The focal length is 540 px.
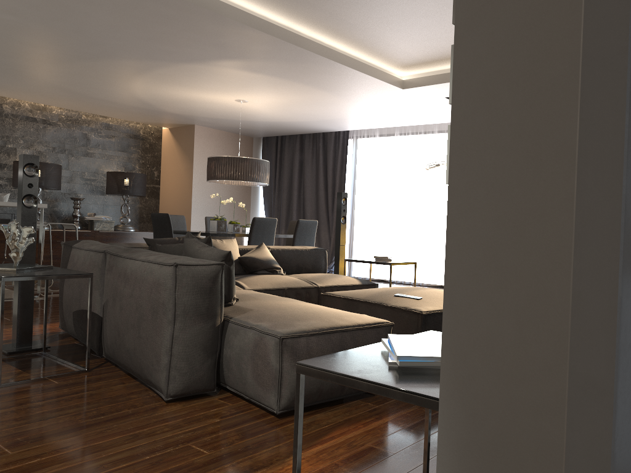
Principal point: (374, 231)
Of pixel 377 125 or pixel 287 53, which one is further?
pixel 377 125

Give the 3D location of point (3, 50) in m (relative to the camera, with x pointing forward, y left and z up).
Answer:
(5.39, 3.69, 1.79)

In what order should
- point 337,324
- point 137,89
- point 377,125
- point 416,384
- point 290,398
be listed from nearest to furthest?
point 416,384 < point 290,398 < point 337,324 < point 137,89 < point 377,125

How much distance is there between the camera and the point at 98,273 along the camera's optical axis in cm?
342

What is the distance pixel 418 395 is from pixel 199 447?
4.63ft

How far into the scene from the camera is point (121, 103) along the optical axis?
7599mm

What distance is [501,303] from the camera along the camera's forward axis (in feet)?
2.34

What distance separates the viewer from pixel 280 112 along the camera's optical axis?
7.77 metres

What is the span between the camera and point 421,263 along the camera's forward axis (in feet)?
28.7

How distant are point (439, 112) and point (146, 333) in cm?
547

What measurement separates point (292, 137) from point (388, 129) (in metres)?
1.96

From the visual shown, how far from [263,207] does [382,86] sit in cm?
499

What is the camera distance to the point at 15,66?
5.93 metres

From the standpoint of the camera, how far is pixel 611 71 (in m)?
0.33

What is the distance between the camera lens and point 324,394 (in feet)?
8.54

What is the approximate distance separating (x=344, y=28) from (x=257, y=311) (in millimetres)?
3047

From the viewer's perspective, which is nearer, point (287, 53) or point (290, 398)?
point (290, 398)

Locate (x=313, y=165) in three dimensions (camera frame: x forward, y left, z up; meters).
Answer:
(9.74, 1.10, 1.17)

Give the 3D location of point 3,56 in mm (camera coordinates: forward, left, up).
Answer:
(5580, 3824, 1800)

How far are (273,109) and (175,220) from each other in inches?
80.8

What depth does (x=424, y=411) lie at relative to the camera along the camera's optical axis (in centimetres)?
264

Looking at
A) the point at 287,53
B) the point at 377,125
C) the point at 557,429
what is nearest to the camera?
the point at 557,429

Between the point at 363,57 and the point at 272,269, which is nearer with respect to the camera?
the point at 272,269
